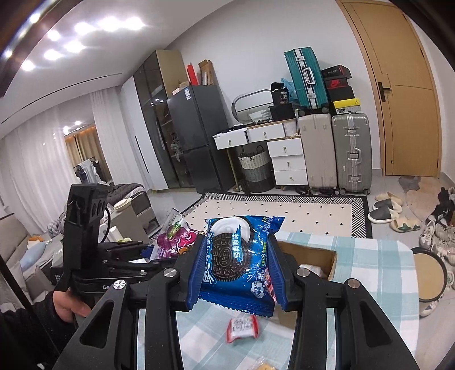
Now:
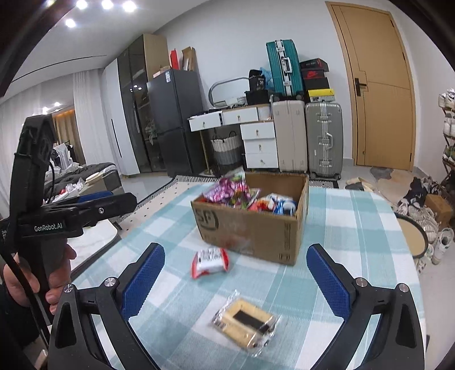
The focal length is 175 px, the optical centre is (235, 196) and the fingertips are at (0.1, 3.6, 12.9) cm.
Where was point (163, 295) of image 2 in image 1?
[202, 353]
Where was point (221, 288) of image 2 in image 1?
[251, 351]
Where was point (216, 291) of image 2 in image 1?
[247, 353]
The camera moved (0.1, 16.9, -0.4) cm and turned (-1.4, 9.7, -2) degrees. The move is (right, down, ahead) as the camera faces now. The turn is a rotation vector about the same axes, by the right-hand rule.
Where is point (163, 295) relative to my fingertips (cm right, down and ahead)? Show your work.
In image 1: (202, 353)
Lens distortion: too large to triangulate
Estimated depth ≈ 27.7 cm
Right of the camera ≈ -13.9 cm
Down from the camera ≈ 18.9 cm
From the fingertips = (right, down, depth) - fingertips = (-13.9, 18.9, 27.7) - (0.1, 3.6, 12.9) = (-14.0, 15.3, 14.8) cm
Between the fingers? no
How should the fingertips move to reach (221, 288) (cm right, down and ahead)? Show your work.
In image 1: (251, 351)
Lens distortion: too large to triangulate
Estimated depth ≈ 28.2 cm
Right of the camera ≈ -2.5 cm
Down from the camera ≈ 16.5 cm
From the fingertips = (right, down, depth) - fingertips = (-2.5, 16.5, 28.2) - (0.1, 3.6, 12.9) = (-2.6, 12.9, 15.3) cm
Between the fingers? no
